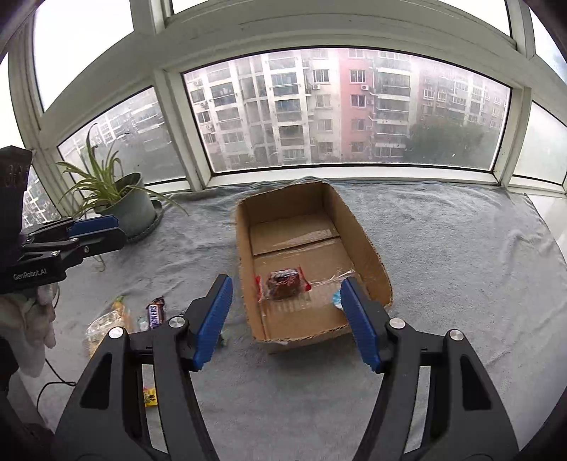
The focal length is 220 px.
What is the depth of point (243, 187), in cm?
51.0
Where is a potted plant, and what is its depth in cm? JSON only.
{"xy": [128, 209], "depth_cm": 38.6}
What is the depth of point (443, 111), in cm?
35.6
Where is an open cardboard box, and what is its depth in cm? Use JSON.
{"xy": [369, 248], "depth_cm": 27.8}
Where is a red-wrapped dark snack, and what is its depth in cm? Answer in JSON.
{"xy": [282, 284], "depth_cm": 28.0}
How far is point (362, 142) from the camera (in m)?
0.453
